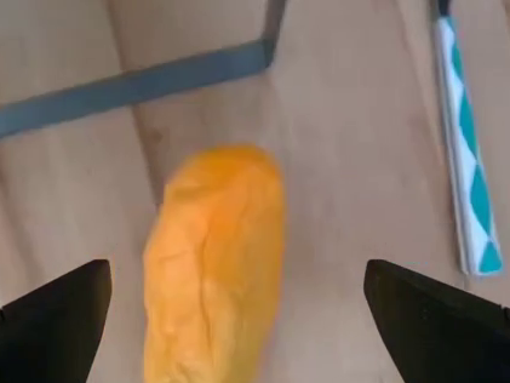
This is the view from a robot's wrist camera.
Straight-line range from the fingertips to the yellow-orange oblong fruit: 3.2 cm.
